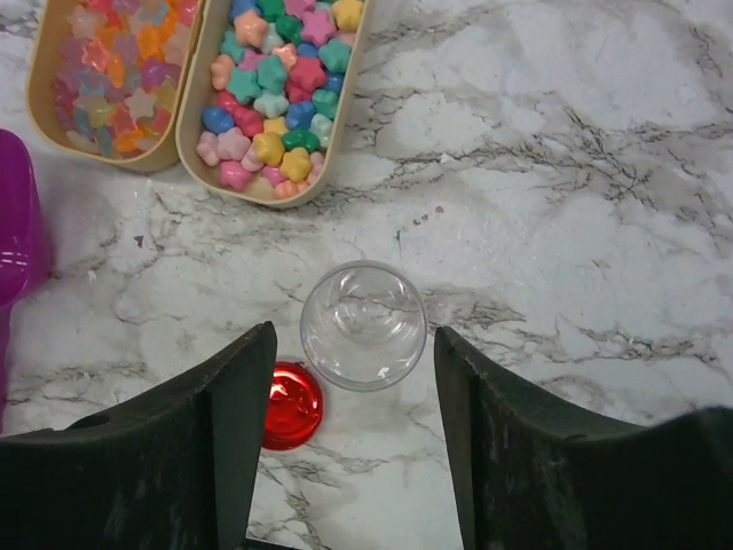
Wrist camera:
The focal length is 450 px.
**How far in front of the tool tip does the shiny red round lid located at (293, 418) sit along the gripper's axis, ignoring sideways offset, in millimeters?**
Approximately 54 millimeters.

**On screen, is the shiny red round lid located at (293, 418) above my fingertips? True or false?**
False.

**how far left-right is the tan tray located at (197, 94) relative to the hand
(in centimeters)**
10.9 centimeters to the left or so.

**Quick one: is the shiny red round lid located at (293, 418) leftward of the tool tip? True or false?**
true

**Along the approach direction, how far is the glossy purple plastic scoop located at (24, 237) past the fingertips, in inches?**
I'd say 5.8 inches.

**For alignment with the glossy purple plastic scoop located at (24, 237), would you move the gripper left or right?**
Pretty sure it's left.

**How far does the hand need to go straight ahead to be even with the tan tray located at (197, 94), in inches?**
Around 8.1 inches forward.

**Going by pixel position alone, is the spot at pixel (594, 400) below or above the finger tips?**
The spot at pixel (594, 400) appears below the finger tips in the photo.

